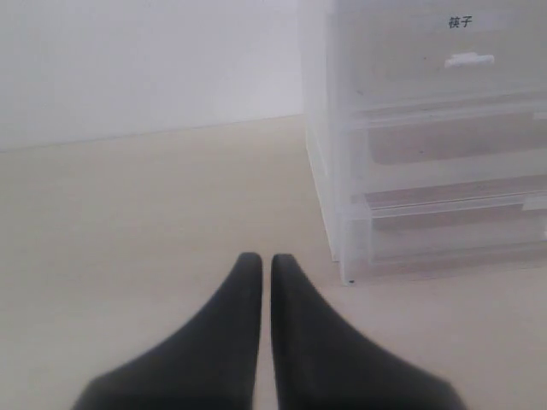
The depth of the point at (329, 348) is 2.7 inches.
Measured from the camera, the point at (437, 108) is 11.7 inches away.
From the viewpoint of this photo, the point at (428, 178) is 13.1 inches away.
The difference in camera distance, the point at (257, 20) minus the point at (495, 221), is 9.7 inches.
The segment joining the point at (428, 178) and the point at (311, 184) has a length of 7.7 inches.
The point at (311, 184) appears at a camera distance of 20.2 inches.
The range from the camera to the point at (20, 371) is 13.2 inches.
